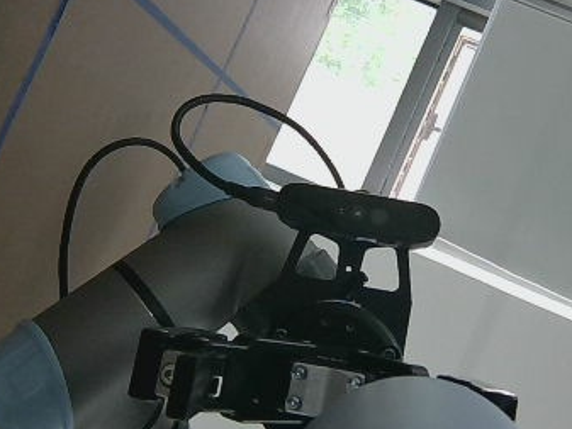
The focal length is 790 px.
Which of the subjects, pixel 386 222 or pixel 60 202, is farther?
pixel 60 202

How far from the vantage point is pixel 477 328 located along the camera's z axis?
204.4cm

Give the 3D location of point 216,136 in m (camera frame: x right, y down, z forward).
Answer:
(-0.090, -0.102, 1.040)

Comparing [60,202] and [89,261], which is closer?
[60,202]

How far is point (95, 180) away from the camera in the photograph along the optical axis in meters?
0.781

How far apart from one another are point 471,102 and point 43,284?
156.8 cm

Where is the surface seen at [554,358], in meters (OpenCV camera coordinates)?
(0.693, 0.374, 1.997)

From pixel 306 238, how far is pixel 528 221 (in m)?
1.805

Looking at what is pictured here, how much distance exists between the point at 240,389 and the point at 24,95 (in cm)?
38.5

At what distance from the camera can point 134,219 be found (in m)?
0.911

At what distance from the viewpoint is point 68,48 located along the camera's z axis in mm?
639

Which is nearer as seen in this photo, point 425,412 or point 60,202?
point 425,412

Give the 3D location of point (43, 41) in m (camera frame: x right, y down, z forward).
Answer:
(-0.181, -0.130, 0.605)

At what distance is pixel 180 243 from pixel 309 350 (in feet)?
0.623

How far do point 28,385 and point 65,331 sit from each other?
0.034 meters

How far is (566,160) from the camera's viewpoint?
2055 millimetres

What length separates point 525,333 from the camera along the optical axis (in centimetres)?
201.6

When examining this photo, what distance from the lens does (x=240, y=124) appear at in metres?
1.110

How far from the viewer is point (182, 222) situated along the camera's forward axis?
1.639 ft

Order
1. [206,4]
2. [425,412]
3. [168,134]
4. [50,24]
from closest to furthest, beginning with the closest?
1. [425,412]
2. [50,24]
3. [206,4]
4. [168,134]

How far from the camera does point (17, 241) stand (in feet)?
2.274

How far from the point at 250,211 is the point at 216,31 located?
1.447 feet

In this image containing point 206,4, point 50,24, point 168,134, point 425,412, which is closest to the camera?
point 425,412
